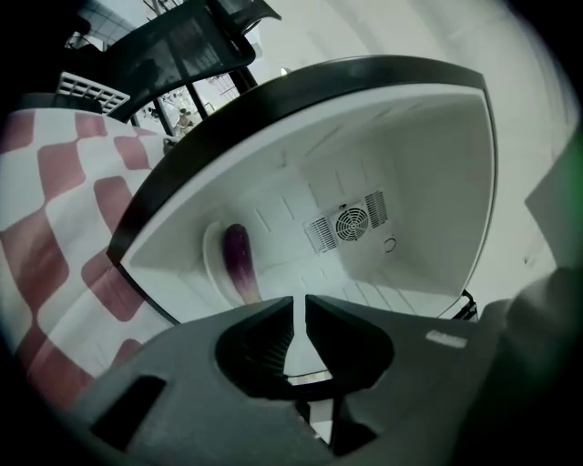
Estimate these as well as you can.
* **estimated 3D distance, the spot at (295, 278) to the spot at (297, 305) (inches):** 3.8
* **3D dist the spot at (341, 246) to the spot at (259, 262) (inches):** 8.0
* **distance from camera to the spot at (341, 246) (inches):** 12.9
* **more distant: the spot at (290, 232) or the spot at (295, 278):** spot at (295, 278)
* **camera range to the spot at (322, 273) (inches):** 14.1
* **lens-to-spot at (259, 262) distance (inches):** 12.7
